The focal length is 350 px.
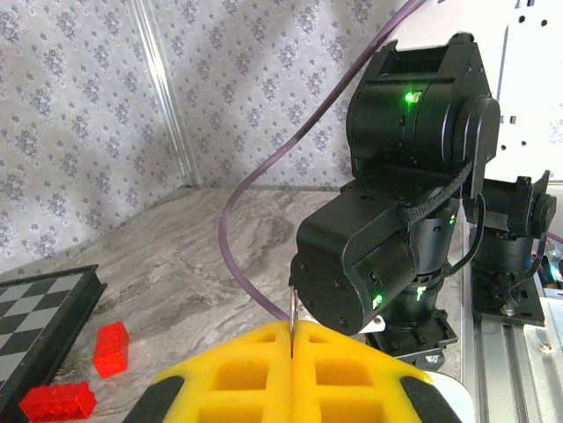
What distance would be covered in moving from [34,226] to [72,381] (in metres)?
0.386

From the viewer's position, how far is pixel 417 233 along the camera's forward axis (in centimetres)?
22.4

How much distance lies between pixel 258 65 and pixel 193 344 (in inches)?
24.99

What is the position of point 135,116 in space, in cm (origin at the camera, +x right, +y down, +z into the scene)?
(-37.9, -24.1, 86.7)

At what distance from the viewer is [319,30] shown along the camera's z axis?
0.719 m

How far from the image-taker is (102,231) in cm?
79.5

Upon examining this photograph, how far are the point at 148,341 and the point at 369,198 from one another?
1.236ft

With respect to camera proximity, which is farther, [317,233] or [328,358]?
[317,233]

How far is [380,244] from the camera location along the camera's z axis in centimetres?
19.5

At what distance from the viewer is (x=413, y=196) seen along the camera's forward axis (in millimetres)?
201

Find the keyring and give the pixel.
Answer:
(292,312)

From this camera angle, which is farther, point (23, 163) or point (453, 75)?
point (23, 163)

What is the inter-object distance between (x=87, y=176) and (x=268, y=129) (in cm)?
43.2

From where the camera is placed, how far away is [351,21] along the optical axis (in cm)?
68.8

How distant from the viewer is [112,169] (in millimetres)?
812

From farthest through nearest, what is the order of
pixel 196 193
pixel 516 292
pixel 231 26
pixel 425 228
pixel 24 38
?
pixel 196 193 > pixel 231 26 > pixel 24 38 > pixel 516 292 > pixel 425 228

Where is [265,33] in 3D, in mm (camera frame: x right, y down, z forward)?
(-46, -399, 768)

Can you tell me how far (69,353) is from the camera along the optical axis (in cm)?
44.9
